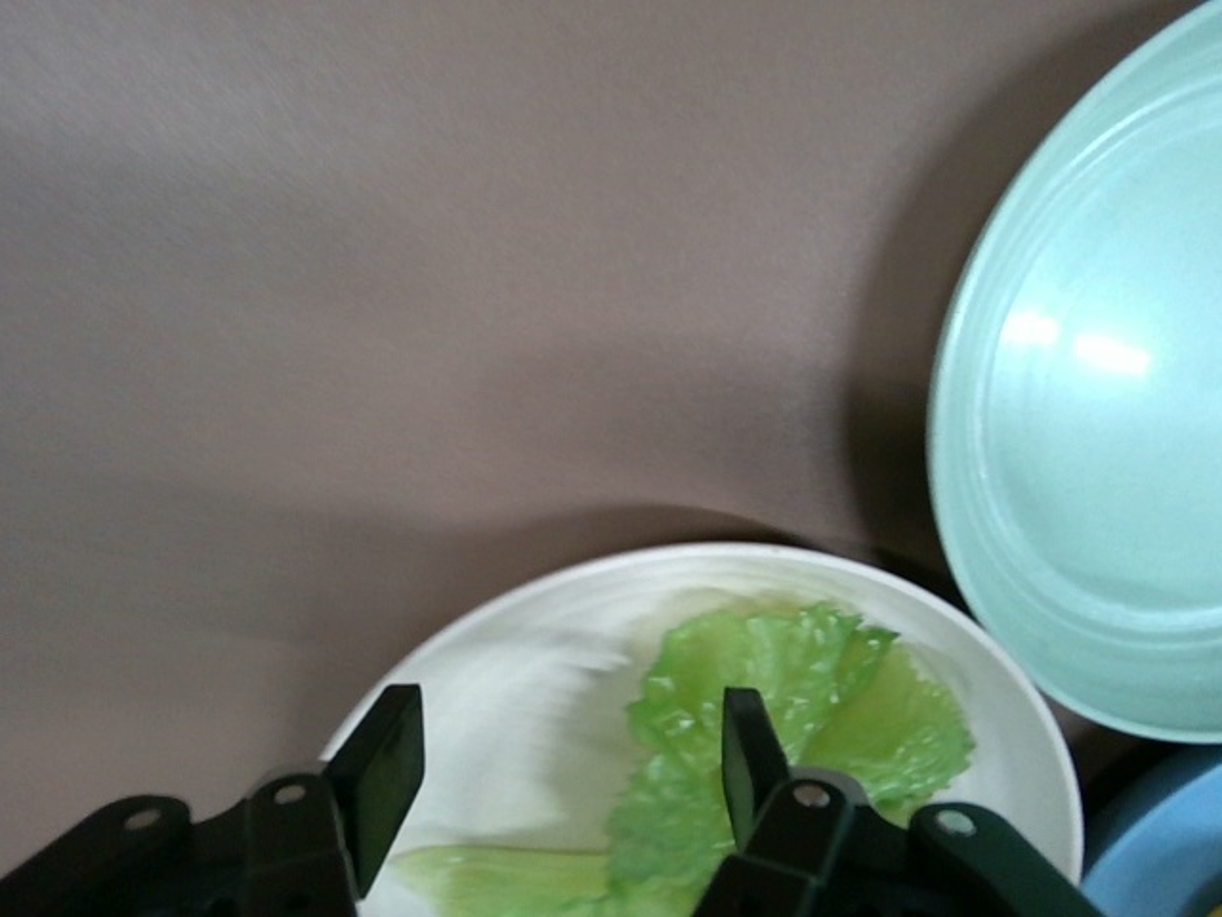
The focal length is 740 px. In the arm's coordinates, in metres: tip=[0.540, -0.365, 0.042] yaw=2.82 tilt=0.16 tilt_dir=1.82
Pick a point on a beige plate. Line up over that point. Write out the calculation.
Beige plate: pixel (516, 669)
Where the gripper would land: (566, 667)
Gap right in the picture ~ -0.014 m
Gap up in the picture ~ 0.001 m
Picture right, in the arm's axes = (cos(yaw), sin(yaw)) = (cos(2.82), sin(2.82)) = (-0.949, 0.316)
Picture up, in the arm's axes = (-sin(yaw), cos(yaw)) = (-0.316, -0.949)
Move = gap right * picture right + gap up * picture up = -0.014 * (-0.949, 0.316) + 0.001 * (-0.316, -0.949) = (0.013, -0.005) m
Target = tip + move = (0.540, -0.365) + (0.013, -0.005) = (0.553, -0.370) m
Distance to move = sqrt(0.013**2 + (-0.005)**2) = 0.014 m
Lined up to begin with (within 0.02 m)? 0.014 < 0.02, so yes
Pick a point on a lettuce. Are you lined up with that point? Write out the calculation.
Lettuce: pixel (829, 711)
Where the gripper would land: (566, 667)
Gap right in the picture ~ 0.070 m
Gap up in the picture ~ -0.013 m
Picture right, in the arm's axes = (cos(yaw), sin(yaw)) = (cos(2.82), sin(2.82)) = (-0.949, 0.316)
Picture up, in the arm's axes = (-sin(yaw), cos(yaw)) = (-0.316, -0.949)
Move = gap right * picture right + gap up * picture up = 0.070 * (-0.949, 0.316) + (-0.013) * (-0.316, -0.949) = (-0.062, 0.034) m
Target = tip + move = (0.540, -0.365) + (-0.062, 0.034) = (0.478, -0.331) m
Distance to move = sqrt((-0.062)**2 + 0.034**2) = 0.071 m
Lined up (within 0.02 m)? 0.071 >= 0.02, so no
